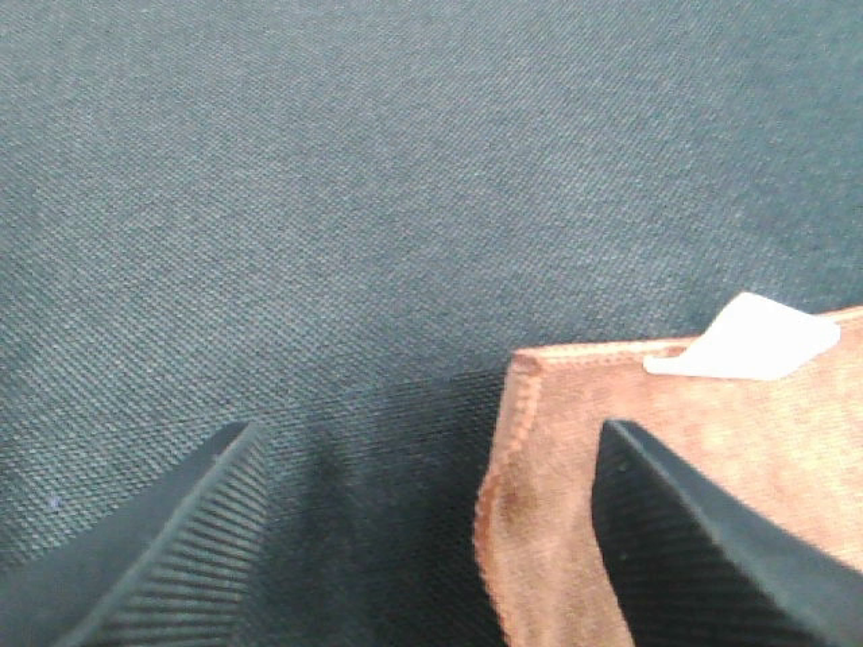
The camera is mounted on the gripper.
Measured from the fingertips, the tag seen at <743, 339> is four inches away.
